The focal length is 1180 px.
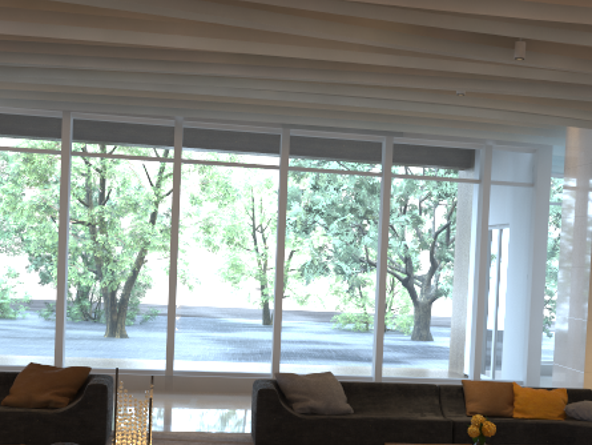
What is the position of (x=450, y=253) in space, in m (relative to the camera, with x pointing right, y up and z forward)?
(2.12, -0.42, 16.25)

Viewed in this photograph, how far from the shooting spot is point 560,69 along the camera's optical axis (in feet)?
32.4

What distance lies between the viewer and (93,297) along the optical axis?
15836mm

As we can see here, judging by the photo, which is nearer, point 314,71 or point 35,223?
point 314,71

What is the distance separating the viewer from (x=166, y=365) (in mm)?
15668

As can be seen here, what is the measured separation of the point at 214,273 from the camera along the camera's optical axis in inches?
629

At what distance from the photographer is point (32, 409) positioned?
36.0 ft

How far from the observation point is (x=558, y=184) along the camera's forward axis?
2036 centimetres

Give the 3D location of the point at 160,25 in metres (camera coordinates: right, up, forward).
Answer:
(-1.09, 1.59, 10.14)

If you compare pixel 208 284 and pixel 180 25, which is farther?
pixel 208 284

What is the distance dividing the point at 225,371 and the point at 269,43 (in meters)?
6.78

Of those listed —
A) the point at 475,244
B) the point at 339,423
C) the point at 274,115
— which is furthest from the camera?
the point at 475,244

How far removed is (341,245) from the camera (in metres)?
16.1

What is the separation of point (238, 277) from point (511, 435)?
18.8ft

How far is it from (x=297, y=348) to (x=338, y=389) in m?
4.41

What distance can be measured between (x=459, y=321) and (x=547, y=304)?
4.58m

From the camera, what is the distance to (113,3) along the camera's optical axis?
8.83 m

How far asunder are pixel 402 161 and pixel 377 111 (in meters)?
1.47

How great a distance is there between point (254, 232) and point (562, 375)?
4520 millimetres

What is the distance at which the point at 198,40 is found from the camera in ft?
33.6

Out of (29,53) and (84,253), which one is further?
(84,253)

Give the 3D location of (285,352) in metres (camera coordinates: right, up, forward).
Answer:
(-0.14, -1.75, 16.03)

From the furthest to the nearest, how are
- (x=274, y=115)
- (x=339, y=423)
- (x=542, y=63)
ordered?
(x=274, y=115)
(x=339, y=423)
(x=542, y=63)
